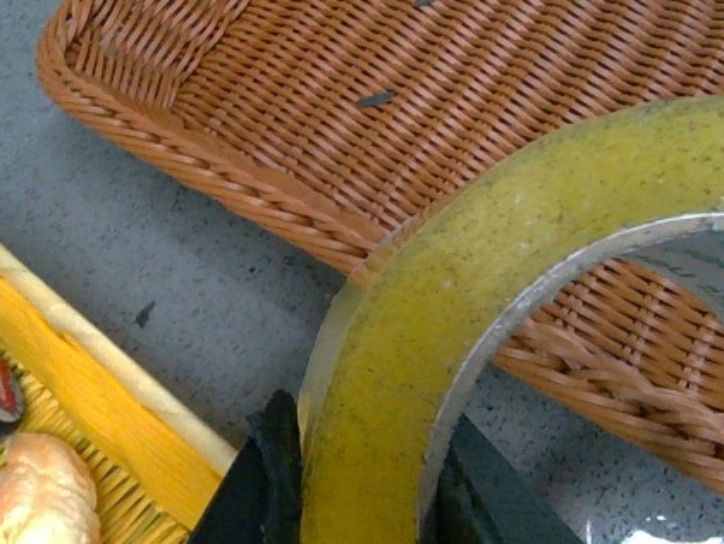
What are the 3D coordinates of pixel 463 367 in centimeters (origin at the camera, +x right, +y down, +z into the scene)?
(1.2, 1.1, 8.3)

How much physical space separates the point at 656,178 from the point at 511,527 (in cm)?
4.5

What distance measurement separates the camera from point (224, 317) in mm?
288

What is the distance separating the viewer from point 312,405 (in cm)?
8.9

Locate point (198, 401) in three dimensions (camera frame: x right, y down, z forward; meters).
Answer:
(-0.067, 0.053, 0.274)

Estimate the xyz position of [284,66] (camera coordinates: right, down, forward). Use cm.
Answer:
(-3.6, -9.5, 32.0)

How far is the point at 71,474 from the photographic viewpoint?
23.6 cm

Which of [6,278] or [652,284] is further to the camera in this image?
[652,284]

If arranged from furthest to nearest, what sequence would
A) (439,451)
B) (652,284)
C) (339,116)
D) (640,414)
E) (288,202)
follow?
(339,116)
(652,284)
(288,202)
(640,414)
(439,451)

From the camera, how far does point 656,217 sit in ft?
0.281

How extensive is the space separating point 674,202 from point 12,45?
37.9 cm

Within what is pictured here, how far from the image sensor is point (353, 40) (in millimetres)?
322

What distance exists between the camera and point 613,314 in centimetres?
25.7

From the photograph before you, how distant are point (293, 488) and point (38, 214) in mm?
288

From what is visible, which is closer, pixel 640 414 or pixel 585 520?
pixel 640 414

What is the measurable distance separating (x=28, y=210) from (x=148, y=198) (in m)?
0.062

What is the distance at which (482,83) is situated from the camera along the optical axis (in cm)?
30.6

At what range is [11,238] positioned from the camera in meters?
0.314

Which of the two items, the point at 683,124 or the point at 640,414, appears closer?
the point at 683,124

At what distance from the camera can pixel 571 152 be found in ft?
0.281

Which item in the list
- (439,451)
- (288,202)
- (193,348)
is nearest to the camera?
(439,451)

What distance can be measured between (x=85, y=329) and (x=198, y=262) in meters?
0.084
